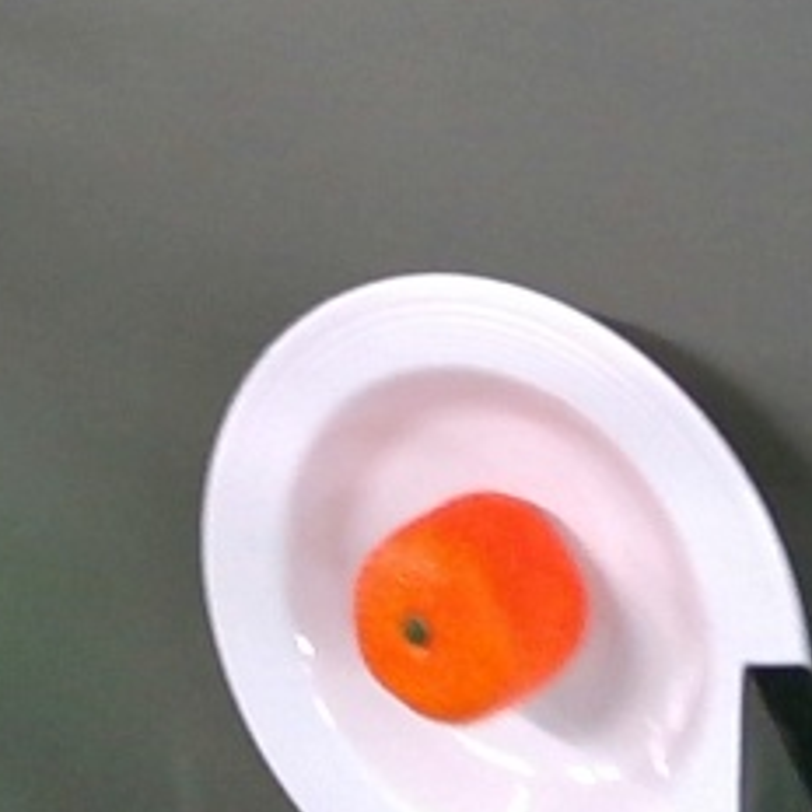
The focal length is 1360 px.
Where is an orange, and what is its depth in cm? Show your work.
Location: (470, 603)
Opposite edges: (364, 661), (571, 557)
Apparent size = √((571 - 364)² + (661 - 557)²) = 232 px
Physical size ≈ 7.0 cm
Distance = focal length × physical size / apparent size = 1360 × 7.0 / 232 = 41.0 cm
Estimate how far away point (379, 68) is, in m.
0.453
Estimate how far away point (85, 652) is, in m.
0.570
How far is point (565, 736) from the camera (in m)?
0.433
